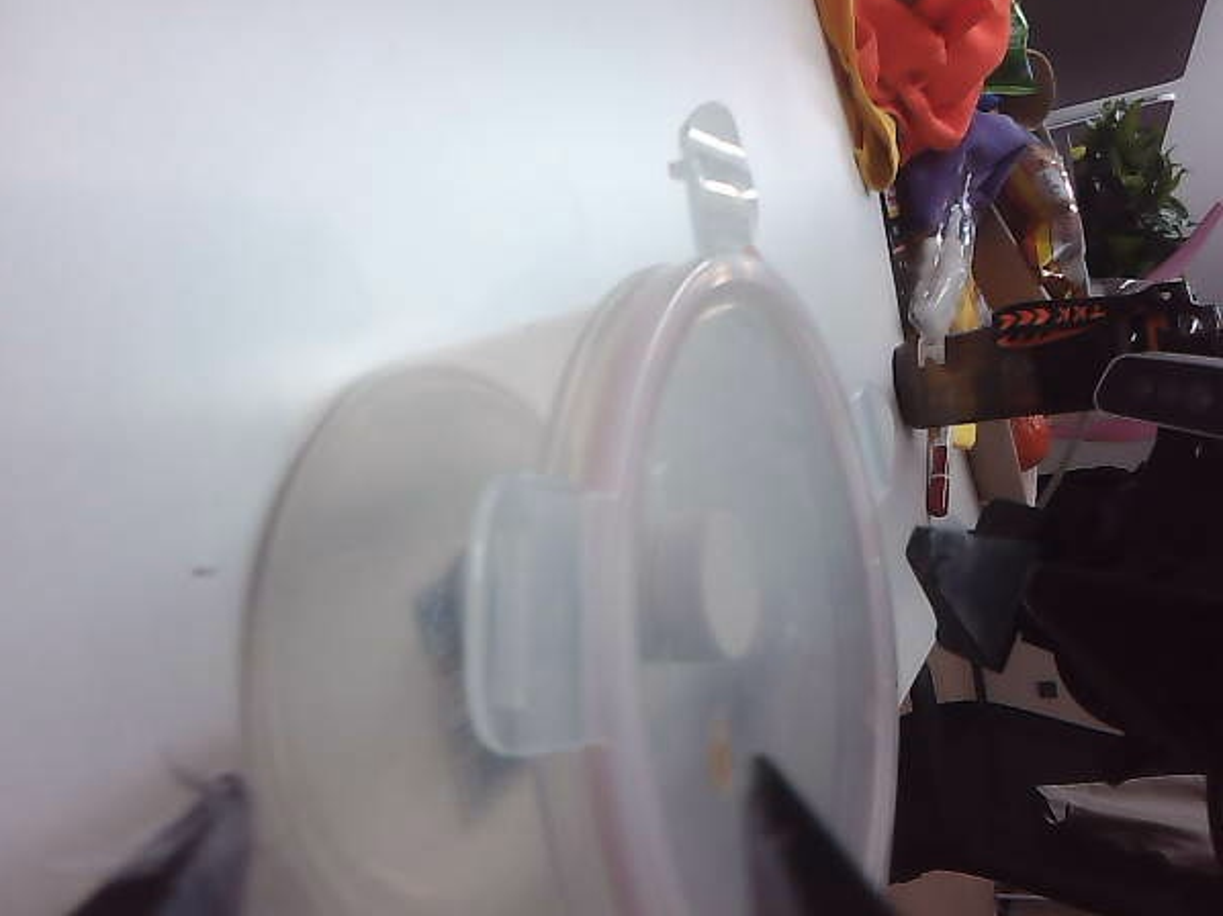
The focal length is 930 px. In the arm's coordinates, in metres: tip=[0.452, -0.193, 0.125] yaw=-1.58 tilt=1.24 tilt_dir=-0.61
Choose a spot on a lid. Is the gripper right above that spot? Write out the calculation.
Lid: pixel (680, 608)
Where the gripper would land: (24, 787)
Gap right in the picture ≈ 0.090 m
Gap up in the picture ≈ 0.037 m
Picture right, in the arm's axes = (cos(yaw), sin(yaw)) = (cos(-1.58), sin(-1.58)) = (-0.009, -1.000)
Picture up, in the arm's axes = (-sin(yaw), cos(yaw)) = (1.000, -0.009)
Move = gap right * picture right + gap up * picture up = 0.090 * (-0.009, -1.000) + 0.037 * (1.000, -0.009) = (0.036, -0.090) m
New position = tip + move = (0.452, -0.193) + (0.036, -0.090) = (0.488, -0.283) m
Length of the move = sqrt(0.036^2 + (-0.090)^2) = 0.097 m
Lined up (within 0.02 m)? 0.097 >= 0.02, so no
